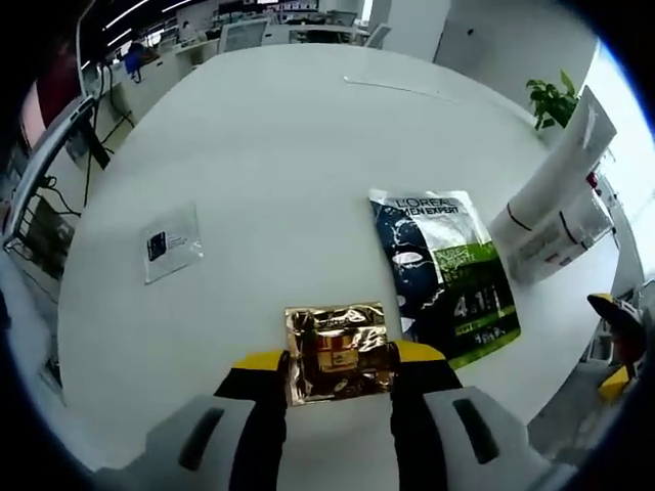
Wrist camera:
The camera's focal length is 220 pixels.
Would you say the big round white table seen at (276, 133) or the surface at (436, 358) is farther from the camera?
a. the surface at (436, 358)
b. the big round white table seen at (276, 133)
b

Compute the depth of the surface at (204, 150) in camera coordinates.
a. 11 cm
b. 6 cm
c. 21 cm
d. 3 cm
c

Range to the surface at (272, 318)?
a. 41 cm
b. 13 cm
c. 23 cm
b

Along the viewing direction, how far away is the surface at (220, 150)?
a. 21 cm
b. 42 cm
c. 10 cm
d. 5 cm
a

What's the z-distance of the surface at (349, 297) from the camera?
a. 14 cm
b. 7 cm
a

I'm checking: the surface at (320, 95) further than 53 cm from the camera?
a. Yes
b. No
b

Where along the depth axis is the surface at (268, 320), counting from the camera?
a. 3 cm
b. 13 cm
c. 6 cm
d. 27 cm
b

